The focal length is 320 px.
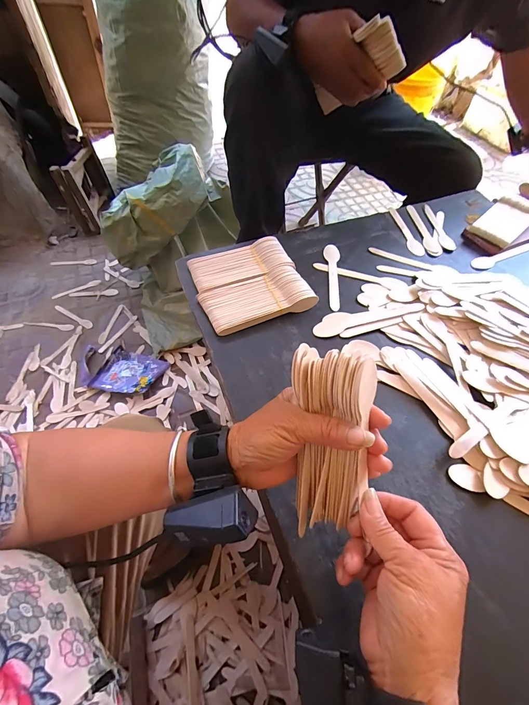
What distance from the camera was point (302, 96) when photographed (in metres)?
0.59

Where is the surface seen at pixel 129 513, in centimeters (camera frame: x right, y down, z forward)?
(-12.2, 14.5, 29.0)

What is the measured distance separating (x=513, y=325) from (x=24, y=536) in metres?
0.64

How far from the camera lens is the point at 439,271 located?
1.879 feet

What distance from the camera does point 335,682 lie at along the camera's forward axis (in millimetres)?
210

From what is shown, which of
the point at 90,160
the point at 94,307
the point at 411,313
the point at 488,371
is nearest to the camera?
the point at 488,371

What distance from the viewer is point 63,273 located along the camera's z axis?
4.072ft

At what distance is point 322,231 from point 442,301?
0.27 m

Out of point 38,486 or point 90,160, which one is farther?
point 90,160

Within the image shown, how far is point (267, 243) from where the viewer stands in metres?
0.55

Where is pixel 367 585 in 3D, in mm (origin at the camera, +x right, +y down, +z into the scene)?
(86, 195, 269)

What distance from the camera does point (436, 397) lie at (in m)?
0.42

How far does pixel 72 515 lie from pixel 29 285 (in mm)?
1251

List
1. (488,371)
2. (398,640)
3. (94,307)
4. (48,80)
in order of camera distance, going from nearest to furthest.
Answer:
1. (398,640)
2. (488,371)
3. (94,307)
4. (48,80)

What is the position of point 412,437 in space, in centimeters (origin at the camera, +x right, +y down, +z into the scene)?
(18.1, 10.4, 39.4)

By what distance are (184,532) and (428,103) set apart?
7.264ft

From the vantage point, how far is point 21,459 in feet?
0.93

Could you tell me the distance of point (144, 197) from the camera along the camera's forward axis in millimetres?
824

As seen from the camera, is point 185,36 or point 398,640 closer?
point 398,640

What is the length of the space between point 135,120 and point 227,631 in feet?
5.85

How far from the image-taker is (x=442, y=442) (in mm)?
388

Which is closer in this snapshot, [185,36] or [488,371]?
[488,371]

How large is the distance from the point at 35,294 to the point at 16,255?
0.31 metres
